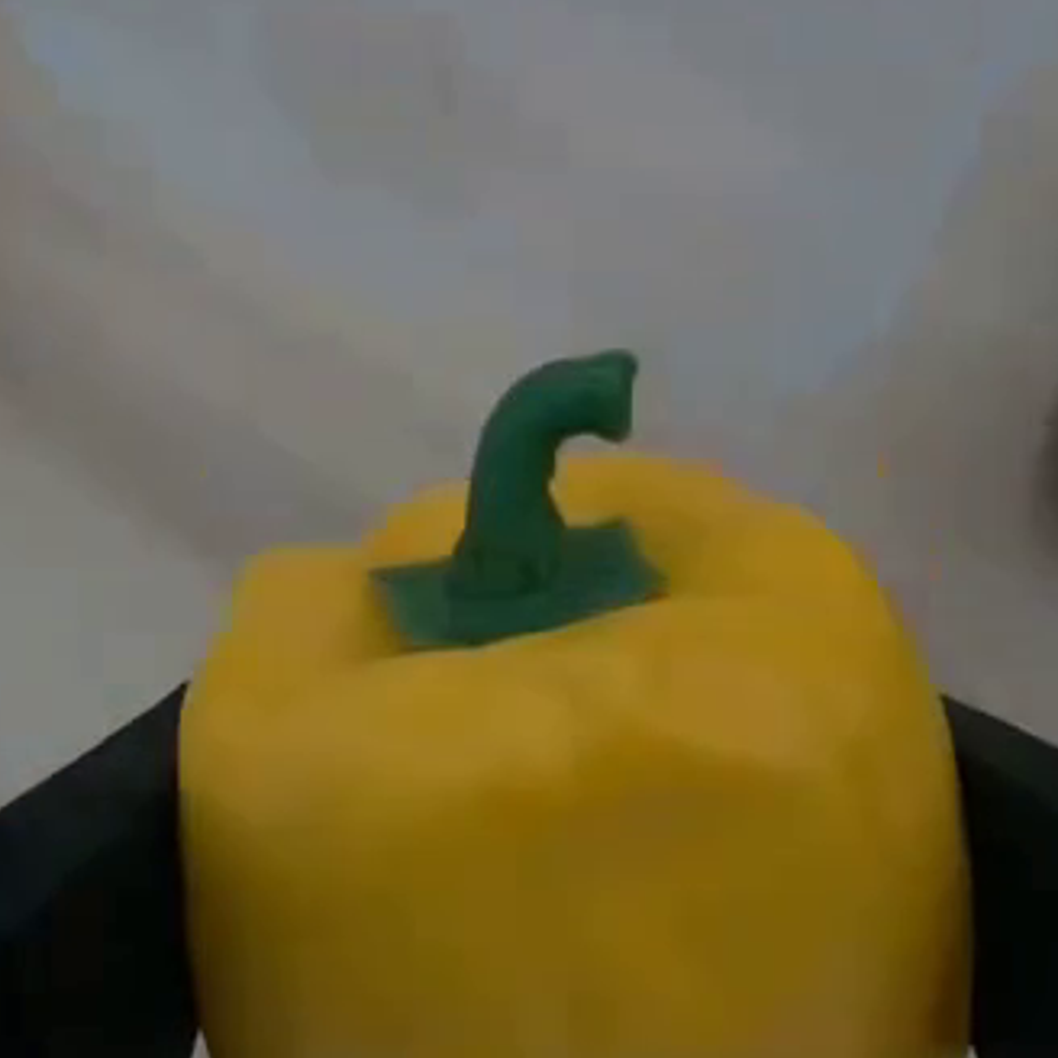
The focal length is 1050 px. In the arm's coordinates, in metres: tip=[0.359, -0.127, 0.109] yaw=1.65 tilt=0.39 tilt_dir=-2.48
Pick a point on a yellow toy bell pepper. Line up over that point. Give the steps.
Yellow toy bell pepper: at (575, 853)
Spot straight below the gripper: (577, 727)
Error right in the picture: about 0.004 m
Error up in the picture: about -0.004 m
Picture right, in the arm's axes = (cos(yaw), sin(yaw)) = (cos(1.65), sin(1.65)) = (-0.079, 0.997)
Picture up, in the arm's axes = (-sin(yaw), cos(yaw)) = (-0.997, -0.079)
Move = error right * picture right + error up * picture up = 0.004 * (-0.079, 0.997) + (-0.004) * (-0.997, -0.079) = (0.004, 0.004) m
Target = tip + move = (0.359, -0.127) + (0.004, 0.004) = (0.363, -0.123) m
Distance to move = sqrt(0.004^2 + 0.004^2) = 0.006 m
Already lined up (within 0.02 m)? 0.006 < 0.02, so yes
